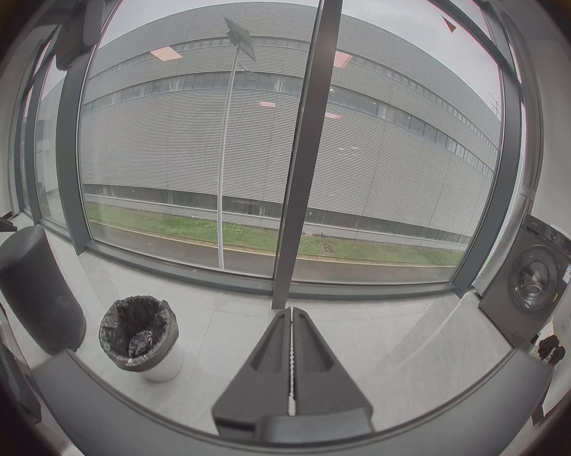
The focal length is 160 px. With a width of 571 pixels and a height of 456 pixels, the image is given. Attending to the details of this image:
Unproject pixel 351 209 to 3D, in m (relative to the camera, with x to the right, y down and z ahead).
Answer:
(0.308, -0.087, 0.727)

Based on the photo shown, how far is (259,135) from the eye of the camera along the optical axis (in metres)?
0.602

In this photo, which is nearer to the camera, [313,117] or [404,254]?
[313,117]

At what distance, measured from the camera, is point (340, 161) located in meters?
0.639

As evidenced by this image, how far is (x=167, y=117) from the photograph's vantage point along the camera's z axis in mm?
546

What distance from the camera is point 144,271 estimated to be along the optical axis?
756 mm

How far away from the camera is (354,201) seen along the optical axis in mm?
710

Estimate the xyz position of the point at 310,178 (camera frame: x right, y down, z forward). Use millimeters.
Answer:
(81, -158, 507)

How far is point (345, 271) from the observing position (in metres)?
0.870

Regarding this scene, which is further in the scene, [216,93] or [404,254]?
[404,254]

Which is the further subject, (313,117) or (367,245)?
(367,245)

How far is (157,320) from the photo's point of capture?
375mm

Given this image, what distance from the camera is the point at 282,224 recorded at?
0.678m

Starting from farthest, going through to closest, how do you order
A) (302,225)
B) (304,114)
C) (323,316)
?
(323,316) > (302,225) > (304,114)

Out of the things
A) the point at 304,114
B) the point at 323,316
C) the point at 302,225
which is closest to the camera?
the point at 304,114

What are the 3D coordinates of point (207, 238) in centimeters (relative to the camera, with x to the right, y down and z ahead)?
(-39.5, 5.5, 78.4)

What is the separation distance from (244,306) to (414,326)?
930 millimetres

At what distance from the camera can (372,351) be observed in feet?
1.858

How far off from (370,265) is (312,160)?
0.699m

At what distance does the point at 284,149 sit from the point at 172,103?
558 millimetres

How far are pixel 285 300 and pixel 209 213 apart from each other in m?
0.538

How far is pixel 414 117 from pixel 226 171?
90.1cm

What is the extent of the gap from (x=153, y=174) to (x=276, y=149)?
24.09 inches
